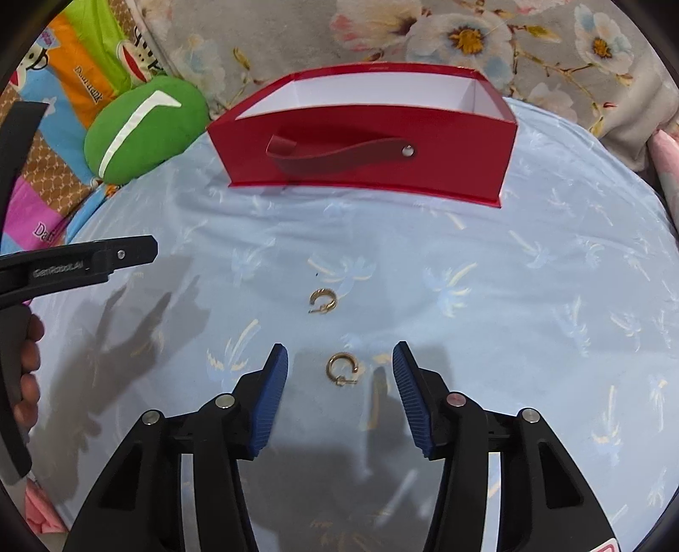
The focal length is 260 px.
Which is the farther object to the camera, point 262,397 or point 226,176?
point 226,176

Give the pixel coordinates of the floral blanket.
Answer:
(467, 38)

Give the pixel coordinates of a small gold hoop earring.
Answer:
(340, 370)

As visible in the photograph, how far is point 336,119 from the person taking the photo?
0.666 feet

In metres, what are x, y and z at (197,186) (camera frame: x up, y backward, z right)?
(0.147, -0.330, -0.214)

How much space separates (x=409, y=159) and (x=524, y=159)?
0.749 ft

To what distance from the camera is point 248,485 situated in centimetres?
10.6

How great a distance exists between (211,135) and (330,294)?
241 millimetres

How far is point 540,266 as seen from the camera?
0.172 m

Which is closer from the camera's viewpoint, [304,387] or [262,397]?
[262,397]

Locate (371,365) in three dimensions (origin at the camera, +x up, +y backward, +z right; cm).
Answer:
(-4.6, -14.5, 1.7)

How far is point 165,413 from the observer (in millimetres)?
133

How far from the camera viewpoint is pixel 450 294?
168 mm

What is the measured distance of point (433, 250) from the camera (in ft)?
0.639

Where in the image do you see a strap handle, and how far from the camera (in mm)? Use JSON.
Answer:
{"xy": [340, 153], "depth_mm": 205}

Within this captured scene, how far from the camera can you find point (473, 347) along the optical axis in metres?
0.142

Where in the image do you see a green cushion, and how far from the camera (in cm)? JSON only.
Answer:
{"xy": [145, 127], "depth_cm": 41.9}

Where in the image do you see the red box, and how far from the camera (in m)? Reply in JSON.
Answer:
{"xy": [365, 127], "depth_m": 0.203}

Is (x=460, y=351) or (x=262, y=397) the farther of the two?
(x=460, y=351)

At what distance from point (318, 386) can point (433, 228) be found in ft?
0.510

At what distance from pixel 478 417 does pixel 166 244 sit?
314 mm

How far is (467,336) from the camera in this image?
14.7 centimetres
